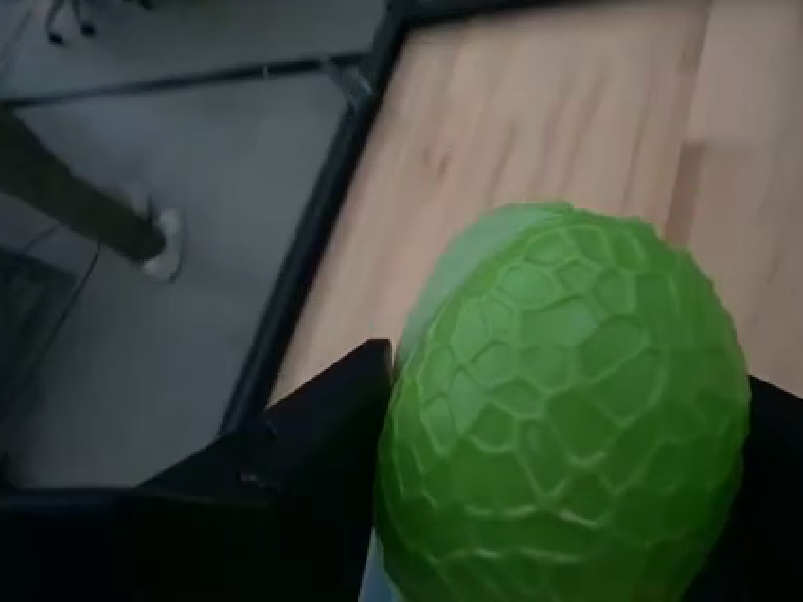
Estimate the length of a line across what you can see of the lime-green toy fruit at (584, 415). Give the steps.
True span ≈ 4.6 cm
Endpoints: (393, 394), (746, 434)
Span in the image = √((746 - 393)² + (434 - 394)²) = 355 px
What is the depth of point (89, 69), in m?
3.03
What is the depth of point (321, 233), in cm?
46.3
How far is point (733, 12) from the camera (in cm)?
36.6
